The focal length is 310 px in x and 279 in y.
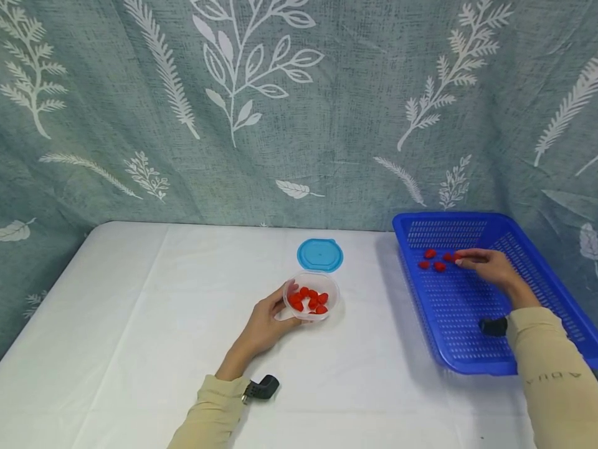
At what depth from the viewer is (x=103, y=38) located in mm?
416

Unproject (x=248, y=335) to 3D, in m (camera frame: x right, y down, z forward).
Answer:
(-0.081, 0.200, 0.501)

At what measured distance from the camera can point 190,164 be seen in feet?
1.932

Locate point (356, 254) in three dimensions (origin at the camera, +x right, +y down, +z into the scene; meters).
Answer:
(0.131, 0.074, 0.689)

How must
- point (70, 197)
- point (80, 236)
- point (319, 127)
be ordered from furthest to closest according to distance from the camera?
point (80, 236) → point (70, 197) → point (319, 127)

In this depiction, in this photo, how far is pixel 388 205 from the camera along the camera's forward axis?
679mm

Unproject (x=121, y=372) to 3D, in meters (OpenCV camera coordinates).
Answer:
(-0.288, 0.268, 0.510)

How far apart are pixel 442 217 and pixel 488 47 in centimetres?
35.3

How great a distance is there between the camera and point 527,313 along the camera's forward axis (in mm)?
447

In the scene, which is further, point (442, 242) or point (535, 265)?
point (442, 242)

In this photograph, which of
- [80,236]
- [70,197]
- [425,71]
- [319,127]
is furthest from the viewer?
[80,236]

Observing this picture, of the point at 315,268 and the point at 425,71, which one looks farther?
the point at 315,268

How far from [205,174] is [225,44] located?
0.268 metres

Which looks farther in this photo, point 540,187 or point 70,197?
point 70,197

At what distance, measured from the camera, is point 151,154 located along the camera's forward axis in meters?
0.573

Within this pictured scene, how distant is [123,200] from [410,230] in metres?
0.638

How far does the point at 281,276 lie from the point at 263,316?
0.534 feet

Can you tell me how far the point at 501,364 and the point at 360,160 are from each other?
0.425 meters

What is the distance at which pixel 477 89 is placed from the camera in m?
0.469

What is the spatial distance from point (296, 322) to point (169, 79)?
474mm

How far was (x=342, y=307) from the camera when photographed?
598 mm

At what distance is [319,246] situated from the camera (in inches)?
27.79

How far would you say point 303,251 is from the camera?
0.696 meters
